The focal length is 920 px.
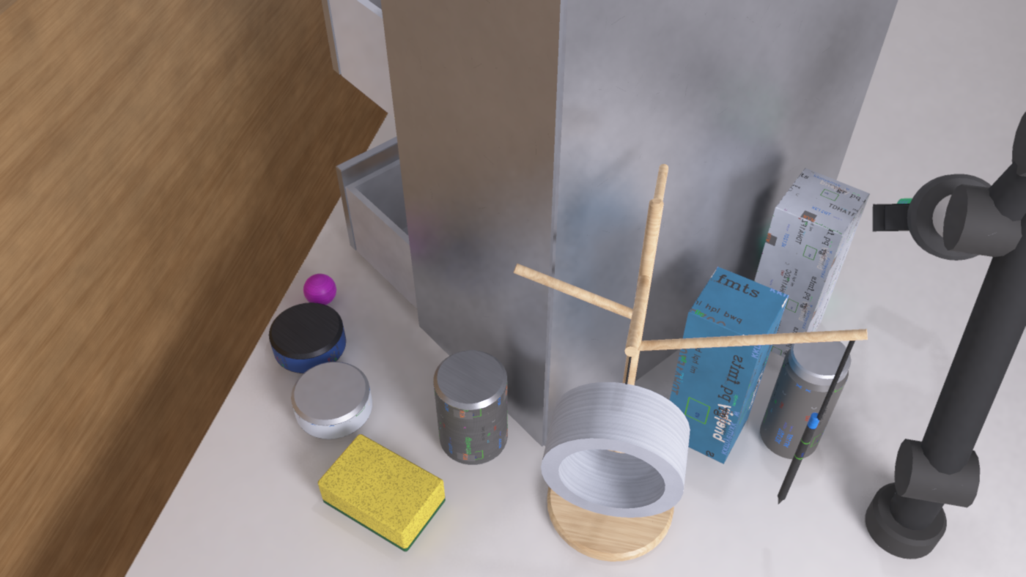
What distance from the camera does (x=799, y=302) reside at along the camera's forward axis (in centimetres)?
100.1

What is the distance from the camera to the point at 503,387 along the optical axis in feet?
2.98

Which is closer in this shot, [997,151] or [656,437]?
[656,437]

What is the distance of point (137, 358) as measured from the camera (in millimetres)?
1134

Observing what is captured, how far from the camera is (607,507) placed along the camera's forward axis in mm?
679

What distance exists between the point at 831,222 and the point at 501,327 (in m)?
0.35

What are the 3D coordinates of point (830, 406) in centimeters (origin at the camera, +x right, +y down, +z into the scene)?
(31.4, 11.6, 90.5)

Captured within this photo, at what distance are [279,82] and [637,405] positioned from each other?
94.2 centimetres

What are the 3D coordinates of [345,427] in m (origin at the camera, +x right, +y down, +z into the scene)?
(-0.179, 0.150, 0.983)

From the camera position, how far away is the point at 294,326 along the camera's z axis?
1.06m

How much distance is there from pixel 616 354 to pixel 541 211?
0.27m

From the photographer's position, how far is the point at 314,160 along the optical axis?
5.093 ft

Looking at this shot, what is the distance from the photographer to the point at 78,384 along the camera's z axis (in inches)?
40.43

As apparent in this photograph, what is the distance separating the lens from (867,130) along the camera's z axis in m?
1.36

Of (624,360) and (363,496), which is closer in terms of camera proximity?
(363,496)

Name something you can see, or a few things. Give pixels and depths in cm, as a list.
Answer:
- can (471,406): 89.3 cm
- sponge (382,491): 90.8 cm

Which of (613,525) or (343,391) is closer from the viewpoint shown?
(613,525)

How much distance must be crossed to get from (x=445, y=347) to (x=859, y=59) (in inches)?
21.45
